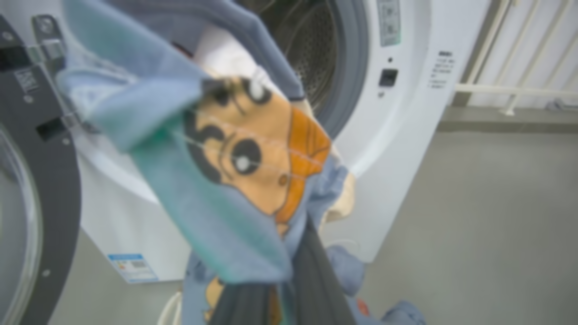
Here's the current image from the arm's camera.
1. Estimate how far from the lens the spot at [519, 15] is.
Roughly 1.005 metres from the viewpoint.
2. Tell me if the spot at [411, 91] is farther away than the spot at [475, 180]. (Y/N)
N
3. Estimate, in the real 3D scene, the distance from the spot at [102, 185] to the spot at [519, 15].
Just about 1.735 metres.
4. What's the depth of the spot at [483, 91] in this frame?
The camera is 1.221 metres from the spot at [483, 91].
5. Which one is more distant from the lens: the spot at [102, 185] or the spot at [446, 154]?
The spot at [446, 154] is deeper.
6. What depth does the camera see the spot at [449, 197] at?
Roughly 0.766 metres.
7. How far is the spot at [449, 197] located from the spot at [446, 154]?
They're about 0.330 metres apart.
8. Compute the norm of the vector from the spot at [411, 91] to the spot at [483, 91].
It comes to 1.358 metres.
